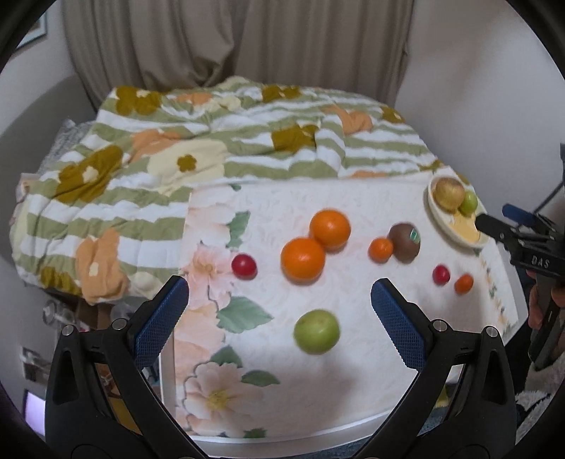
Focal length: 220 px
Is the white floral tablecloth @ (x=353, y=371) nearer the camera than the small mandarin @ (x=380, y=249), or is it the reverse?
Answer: white floral tablecloth
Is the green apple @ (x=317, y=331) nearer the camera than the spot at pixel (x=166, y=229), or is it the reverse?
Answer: green apple @ (x=317, y=331)
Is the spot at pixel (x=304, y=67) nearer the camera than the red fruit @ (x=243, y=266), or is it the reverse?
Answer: red fruit @ (x=243, y=266)
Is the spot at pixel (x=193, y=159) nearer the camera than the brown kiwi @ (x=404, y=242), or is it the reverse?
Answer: brown kiwi @ (x=404, y=242)
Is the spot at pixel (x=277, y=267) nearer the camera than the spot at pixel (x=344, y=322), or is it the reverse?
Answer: spot at pixel (x=344, y=322)
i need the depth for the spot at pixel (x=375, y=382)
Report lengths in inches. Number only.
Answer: 7.7
